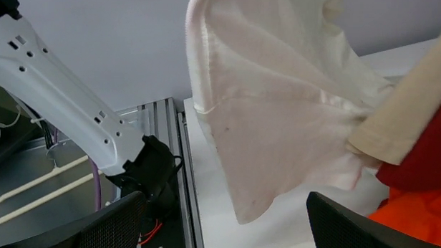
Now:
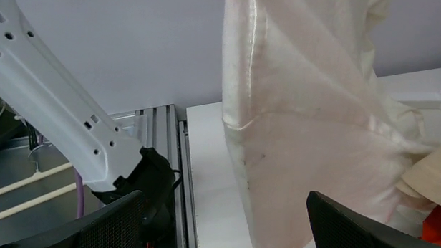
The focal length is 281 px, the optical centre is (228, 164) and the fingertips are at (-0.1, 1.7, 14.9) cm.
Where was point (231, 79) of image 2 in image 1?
[196, 81]
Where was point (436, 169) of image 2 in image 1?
[369, 128]
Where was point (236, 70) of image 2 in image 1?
[198, 74]
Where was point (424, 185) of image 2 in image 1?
[361, 142]
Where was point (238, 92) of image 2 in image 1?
[201, 89]
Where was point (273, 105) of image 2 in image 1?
[230, 94]
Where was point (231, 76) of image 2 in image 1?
[195, 78]
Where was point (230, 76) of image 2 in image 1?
[194, 78]
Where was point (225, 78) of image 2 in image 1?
[192, 80]
